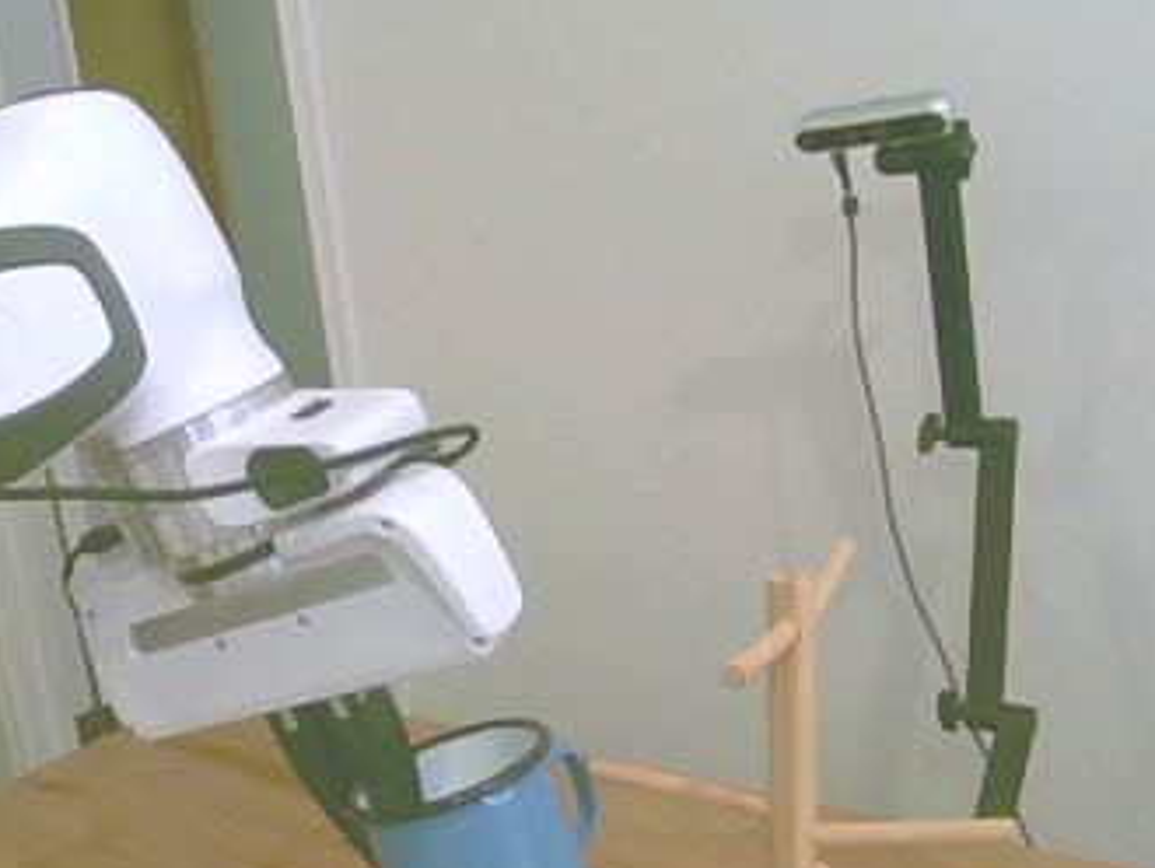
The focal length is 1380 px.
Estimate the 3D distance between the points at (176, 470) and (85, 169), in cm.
11.3
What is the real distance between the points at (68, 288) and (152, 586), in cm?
14.9
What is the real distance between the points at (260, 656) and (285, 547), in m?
0.056
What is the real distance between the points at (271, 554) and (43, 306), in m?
0.131
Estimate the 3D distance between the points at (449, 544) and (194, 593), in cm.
12.2
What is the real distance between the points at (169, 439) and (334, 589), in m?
0.085
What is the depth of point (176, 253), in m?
0.510
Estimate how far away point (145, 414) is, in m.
0.511
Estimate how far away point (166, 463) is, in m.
0.515
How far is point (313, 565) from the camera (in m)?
0.536
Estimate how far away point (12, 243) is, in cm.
46.1
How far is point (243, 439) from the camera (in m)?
0.510
